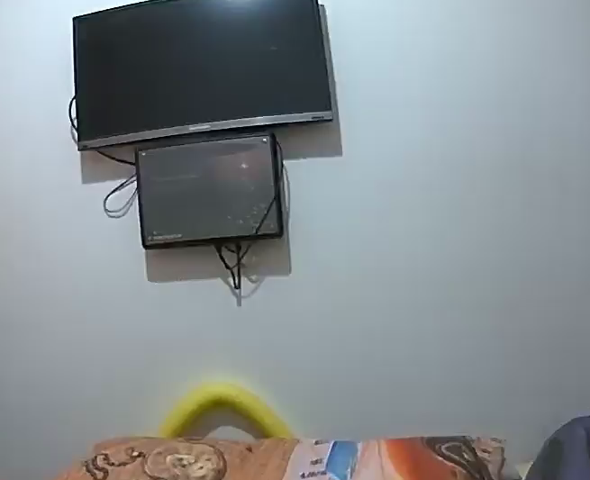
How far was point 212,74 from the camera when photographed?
151.1 centimetres

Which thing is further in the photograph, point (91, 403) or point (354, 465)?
point (91, 403)

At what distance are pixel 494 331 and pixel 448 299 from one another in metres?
0.173

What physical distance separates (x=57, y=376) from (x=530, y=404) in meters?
1.468

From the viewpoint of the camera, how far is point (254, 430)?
1.543m

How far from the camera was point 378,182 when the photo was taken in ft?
5.152

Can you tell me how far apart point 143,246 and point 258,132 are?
445 mm

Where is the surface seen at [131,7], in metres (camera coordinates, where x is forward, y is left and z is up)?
(1.521, 0.458, 0.716)

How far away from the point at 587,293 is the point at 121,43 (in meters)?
1.566

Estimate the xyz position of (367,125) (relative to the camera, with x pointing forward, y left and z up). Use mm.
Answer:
(1576, -208, 332)

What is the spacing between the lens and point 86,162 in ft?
5.220

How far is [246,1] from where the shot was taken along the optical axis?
1519mm

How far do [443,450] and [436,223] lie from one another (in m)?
0.880

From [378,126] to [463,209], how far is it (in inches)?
13.15

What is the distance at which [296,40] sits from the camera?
4.970ft

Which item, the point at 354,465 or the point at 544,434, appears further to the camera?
the point at 544,434

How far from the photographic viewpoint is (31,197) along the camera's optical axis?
159.0cm

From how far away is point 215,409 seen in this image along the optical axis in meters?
1.541

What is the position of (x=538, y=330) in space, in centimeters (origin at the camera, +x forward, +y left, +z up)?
(155.3, -73.7, -23.8)

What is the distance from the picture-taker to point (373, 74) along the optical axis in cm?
158.1

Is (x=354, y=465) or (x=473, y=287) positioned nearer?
(x=354, y=465)
